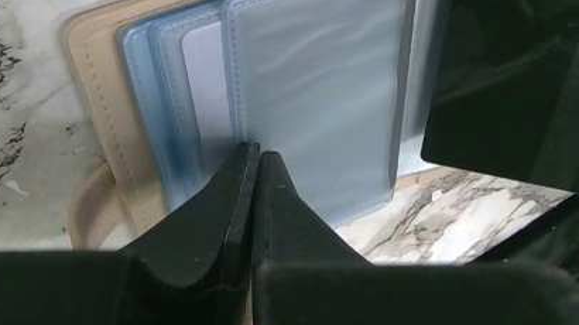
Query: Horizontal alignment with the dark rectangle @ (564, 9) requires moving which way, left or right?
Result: Right.
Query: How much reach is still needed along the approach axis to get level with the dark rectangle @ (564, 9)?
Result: 30 millimeters.
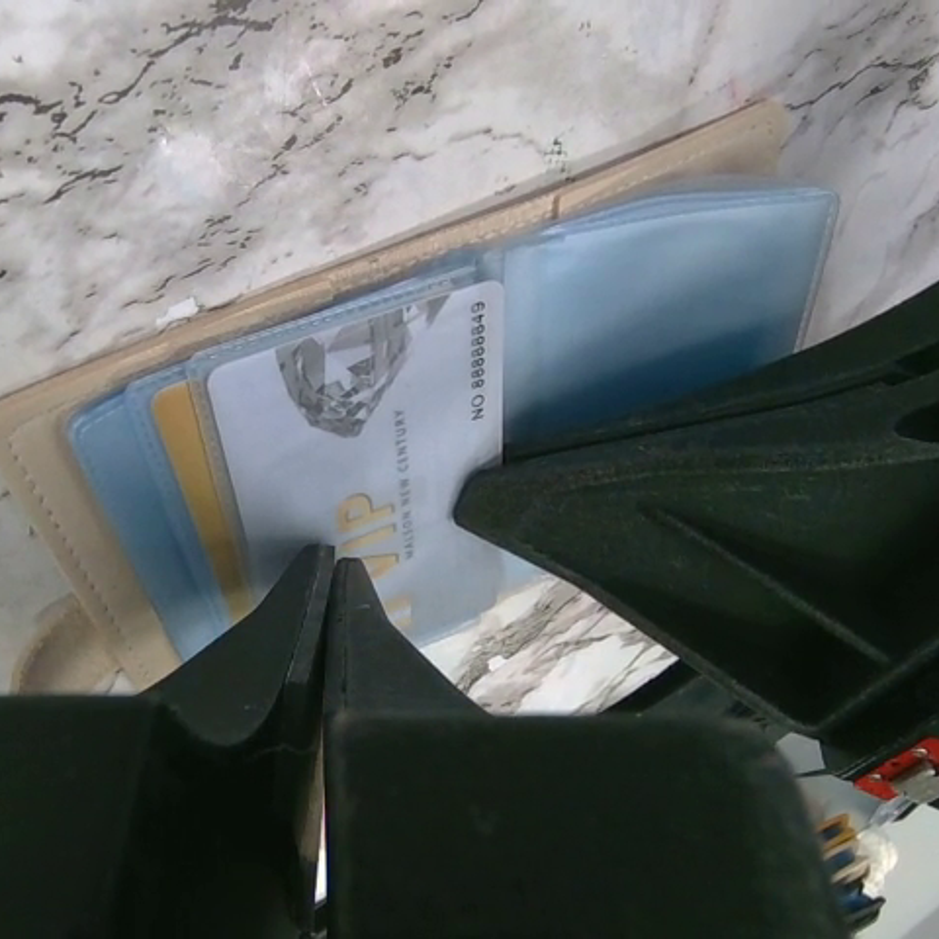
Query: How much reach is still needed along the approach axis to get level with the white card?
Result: 15 millimeters.
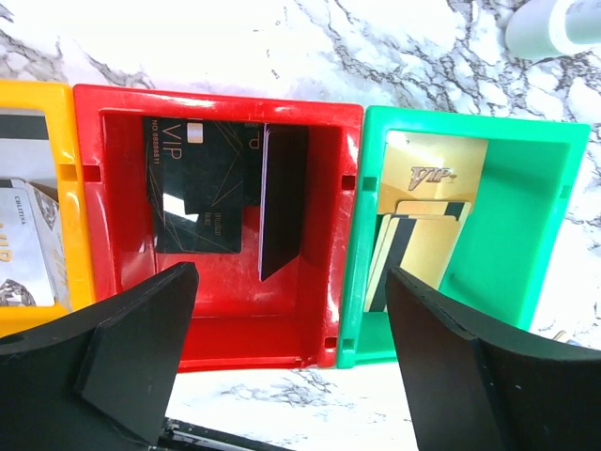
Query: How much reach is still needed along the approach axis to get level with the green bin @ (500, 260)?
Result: 54 millimeters.
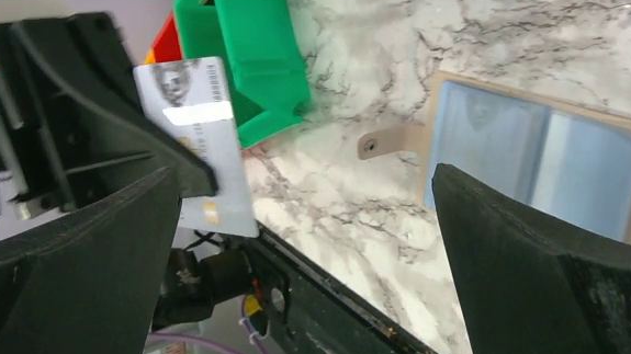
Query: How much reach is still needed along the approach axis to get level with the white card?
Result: 51 millimeters.
